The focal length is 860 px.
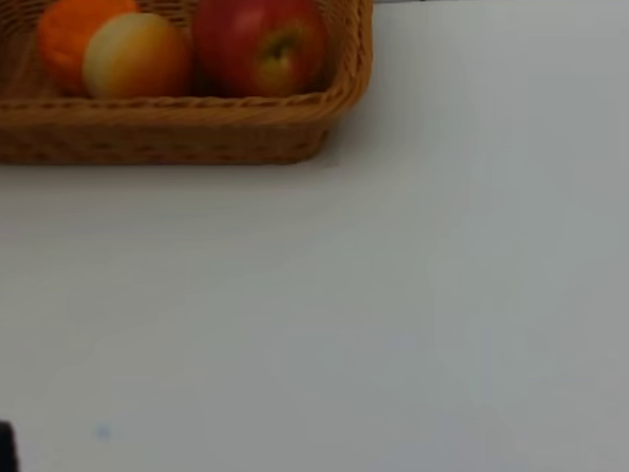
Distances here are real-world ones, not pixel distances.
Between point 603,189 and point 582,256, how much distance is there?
0.060 metres

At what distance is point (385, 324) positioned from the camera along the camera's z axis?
1.540ft

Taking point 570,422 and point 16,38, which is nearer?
point 570,422

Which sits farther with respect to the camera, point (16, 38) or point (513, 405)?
point (16, 38)

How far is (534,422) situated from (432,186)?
17.4 centimetres

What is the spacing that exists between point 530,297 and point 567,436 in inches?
3.43

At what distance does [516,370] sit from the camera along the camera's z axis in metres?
0.444

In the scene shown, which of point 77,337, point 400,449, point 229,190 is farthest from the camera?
point 229,190

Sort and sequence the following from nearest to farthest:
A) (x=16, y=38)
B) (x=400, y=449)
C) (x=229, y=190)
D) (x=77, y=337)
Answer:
(x=400, y=449)
(x=77, y=337)
(x=229, y=190)
(x=16, y=38)

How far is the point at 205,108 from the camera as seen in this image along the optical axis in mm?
498

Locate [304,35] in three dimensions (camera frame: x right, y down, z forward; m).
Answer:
(-0.006, -0.125, 0.540)

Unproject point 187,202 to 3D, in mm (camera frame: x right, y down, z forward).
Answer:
(-79, -21, 545)

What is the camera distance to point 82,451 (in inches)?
16.85

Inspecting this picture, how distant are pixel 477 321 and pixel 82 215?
250 millimetres

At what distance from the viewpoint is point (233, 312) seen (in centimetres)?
48.1

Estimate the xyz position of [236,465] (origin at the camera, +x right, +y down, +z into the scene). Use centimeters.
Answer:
(-3.7, 11.0, 41.7)

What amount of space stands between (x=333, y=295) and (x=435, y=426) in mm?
99

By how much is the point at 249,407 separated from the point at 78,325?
0.113 metres

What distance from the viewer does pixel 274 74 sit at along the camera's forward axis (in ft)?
1.769

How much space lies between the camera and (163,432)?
1.418 feet

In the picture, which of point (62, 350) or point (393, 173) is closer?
point (62, 350)

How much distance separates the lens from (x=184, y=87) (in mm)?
550

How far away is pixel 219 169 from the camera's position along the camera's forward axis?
0.564m
